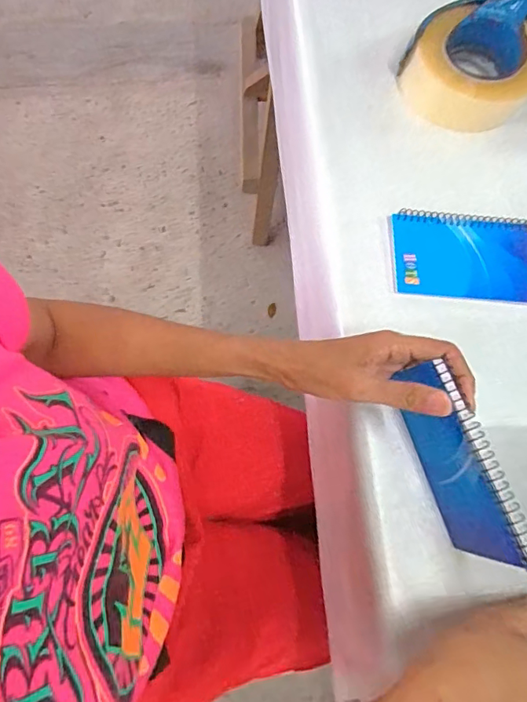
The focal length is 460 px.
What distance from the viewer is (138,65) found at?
1275mm

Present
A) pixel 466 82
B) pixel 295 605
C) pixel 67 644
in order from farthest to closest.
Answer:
pixel 295 605 > pixel 466 82 > pixel 67 644

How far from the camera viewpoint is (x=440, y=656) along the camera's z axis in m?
0.355

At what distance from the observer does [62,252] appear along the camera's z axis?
1162 mm

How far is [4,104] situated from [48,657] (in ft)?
4.766

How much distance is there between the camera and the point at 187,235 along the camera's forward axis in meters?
1.244

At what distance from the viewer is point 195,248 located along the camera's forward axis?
1.239 metres

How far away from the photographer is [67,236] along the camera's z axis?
1.170 metres

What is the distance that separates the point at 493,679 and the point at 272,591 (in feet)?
0.931

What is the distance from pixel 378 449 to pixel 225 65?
1.316 metres

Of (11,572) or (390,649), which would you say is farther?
(390,649)

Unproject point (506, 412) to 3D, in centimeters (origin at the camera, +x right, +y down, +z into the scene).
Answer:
(19.4, 4.0, 44.9)

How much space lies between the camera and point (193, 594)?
1.702 feet

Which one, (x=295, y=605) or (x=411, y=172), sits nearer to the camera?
(x=411, y=172)

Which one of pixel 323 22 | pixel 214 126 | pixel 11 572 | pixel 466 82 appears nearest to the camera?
pixel 11 572

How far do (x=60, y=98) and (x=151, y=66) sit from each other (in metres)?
0.318

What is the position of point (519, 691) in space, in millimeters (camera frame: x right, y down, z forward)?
(141, 190, 355)

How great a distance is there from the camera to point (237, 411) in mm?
613

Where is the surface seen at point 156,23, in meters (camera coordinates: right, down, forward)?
(-0.359, -1.118, 1.316)

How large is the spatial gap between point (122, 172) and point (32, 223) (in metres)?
0.304

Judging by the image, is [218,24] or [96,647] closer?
[96,647]

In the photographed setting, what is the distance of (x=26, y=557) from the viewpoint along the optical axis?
22.4cm

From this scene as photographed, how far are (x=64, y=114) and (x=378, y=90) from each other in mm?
1096
